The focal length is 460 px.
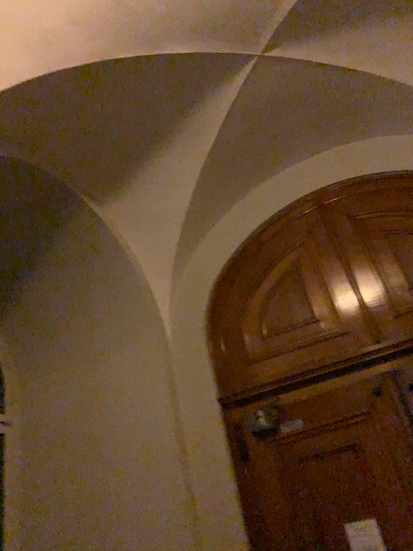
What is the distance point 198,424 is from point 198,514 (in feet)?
2.14

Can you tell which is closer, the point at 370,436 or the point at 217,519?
the point at 370,436

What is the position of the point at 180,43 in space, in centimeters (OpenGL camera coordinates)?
(-16, 148, -299)

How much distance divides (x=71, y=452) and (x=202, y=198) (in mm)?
2431

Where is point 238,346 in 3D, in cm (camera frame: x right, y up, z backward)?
(28, -65, -391)

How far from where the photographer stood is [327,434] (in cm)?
323

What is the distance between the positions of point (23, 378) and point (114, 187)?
6.29 ft

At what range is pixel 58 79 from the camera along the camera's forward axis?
2.79 m

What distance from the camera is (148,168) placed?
150 inches

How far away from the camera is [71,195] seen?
3.68 meters

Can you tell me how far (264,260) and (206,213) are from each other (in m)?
0.73

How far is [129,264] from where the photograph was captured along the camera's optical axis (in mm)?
4086

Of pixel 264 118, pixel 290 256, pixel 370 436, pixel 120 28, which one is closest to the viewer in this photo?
pixel 120 28

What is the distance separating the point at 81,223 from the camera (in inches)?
152

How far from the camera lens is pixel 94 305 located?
412cm

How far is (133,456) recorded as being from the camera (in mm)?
3600

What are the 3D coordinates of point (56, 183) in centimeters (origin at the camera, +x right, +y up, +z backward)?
(-115, 67, -353)

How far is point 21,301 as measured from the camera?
414cm

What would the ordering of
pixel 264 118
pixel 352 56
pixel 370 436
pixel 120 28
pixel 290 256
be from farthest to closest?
pixel 290 256 > pixel 264 118 > pixel 352 56 > pixel 370 436 > pixel 120 28

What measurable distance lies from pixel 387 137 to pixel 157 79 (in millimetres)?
2070

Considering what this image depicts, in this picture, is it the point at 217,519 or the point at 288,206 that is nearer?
the point at 217,519

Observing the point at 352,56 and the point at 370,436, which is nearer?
the point at 370,436

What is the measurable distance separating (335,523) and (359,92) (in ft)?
10.2
